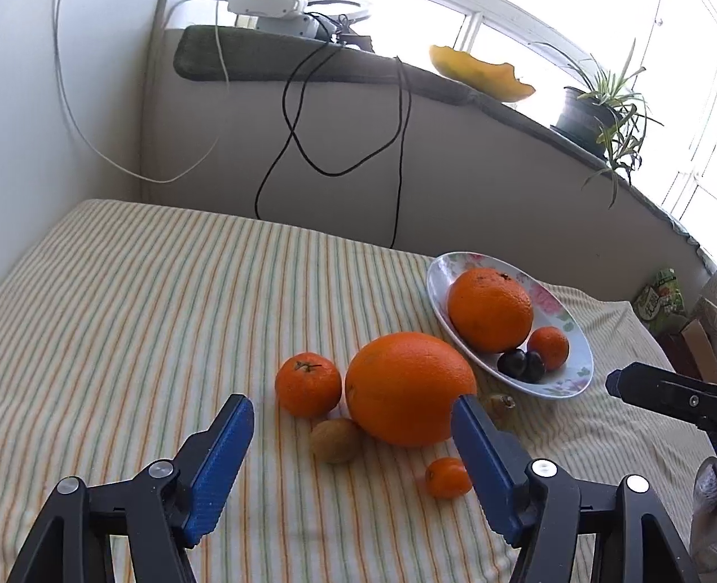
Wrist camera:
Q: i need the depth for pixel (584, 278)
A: 68.5 centimeters
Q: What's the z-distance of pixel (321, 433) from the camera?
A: 16.5 centimeters
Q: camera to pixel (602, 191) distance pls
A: 54.4 centimeters
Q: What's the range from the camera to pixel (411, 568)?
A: 13.0 centimeters
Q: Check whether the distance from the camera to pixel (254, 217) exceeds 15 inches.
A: Yes
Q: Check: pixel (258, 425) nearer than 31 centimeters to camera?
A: Yes
